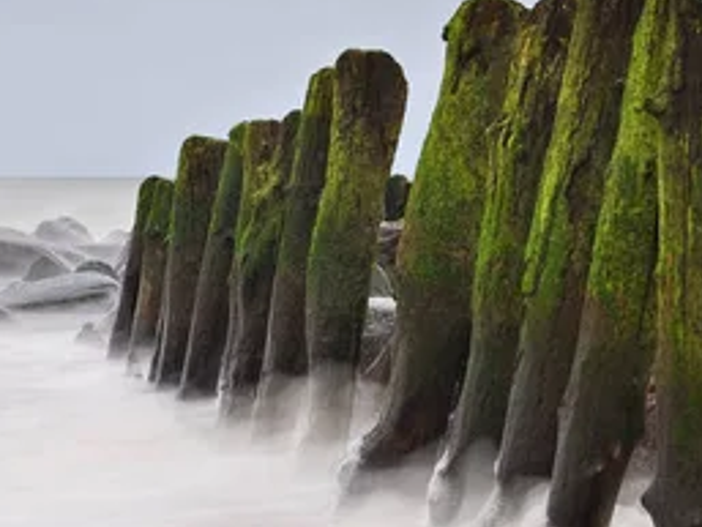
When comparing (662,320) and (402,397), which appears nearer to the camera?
(662,320)

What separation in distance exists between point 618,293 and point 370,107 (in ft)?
8.69

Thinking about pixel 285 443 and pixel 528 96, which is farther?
pixel 285 443

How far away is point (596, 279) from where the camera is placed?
5.28 meters

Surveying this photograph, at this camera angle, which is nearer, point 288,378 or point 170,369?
point 288,378

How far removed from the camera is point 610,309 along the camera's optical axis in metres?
5.23

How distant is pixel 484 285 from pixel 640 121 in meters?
1.16

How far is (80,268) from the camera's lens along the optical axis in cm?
1875

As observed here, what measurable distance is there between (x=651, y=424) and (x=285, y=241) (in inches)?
115

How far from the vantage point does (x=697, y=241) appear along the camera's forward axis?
15.5 ft

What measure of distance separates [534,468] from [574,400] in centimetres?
45

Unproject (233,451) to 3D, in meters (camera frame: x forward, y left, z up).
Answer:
(8.31, 0.61, -0.98)

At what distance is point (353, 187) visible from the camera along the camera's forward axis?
760 cm

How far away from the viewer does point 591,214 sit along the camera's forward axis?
5.58m

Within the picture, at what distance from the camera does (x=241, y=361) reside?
29.0 feet

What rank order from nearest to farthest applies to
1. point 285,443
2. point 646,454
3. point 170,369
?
point 646,454, point 285,443, point 170,369

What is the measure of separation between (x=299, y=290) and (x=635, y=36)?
336 cm

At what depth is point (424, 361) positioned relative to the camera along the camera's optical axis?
21.8ft

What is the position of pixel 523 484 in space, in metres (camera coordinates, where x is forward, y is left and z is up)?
(5.68, -0.61, -0.78)

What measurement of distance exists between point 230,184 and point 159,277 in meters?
2.27

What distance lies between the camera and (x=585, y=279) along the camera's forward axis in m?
5.58

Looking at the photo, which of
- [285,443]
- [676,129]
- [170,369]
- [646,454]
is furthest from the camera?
[170,369]

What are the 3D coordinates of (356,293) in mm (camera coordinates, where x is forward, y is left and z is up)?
(7653, -25, -144)
